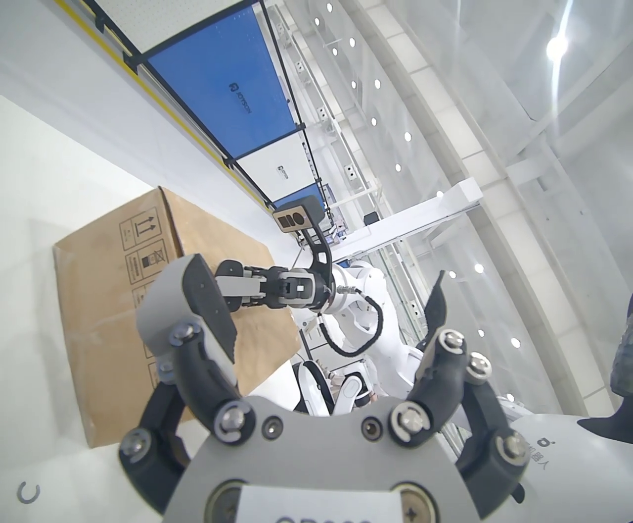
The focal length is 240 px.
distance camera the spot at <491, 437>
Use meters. 0.063 m
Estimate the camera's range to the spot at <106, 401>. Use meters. 0.222 m
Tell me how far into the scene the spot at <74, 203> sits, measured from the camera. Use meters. 0.310 m
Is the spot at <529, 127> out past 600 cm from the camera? no
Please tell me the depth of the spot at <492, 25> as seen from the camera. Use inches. 126.3 in
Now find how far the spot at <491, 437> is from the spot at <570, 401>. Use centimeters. 672.8 cm
